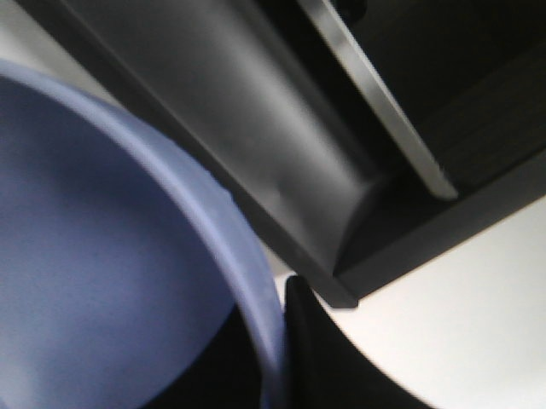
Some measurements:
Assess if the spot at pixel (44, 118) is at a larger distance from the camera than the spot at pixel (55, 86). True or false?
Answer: True.
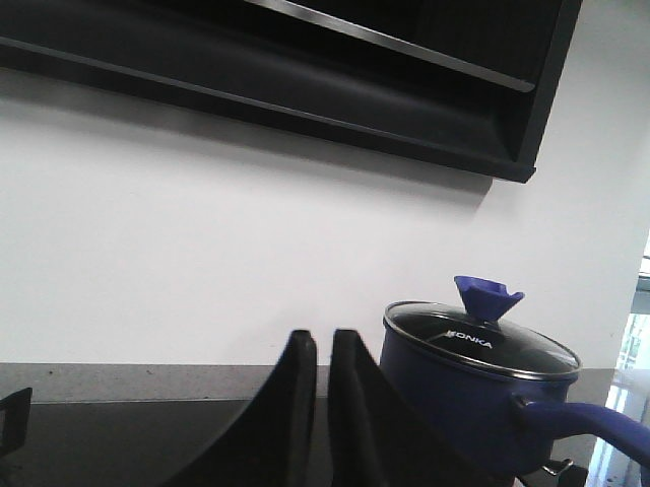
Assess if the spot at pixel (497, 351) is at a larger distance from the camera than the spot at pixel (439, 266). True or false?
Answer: False.
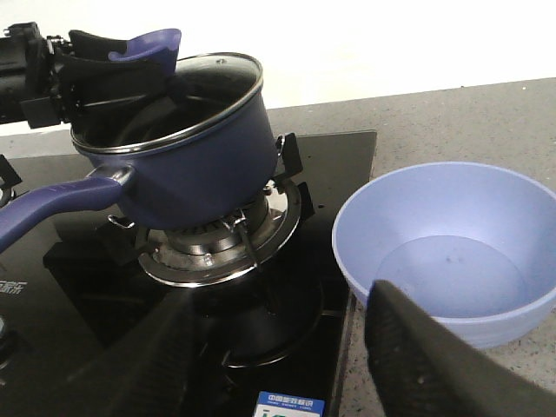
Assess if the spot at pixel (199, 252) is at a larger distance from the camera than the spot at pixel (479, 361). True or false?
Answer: True.
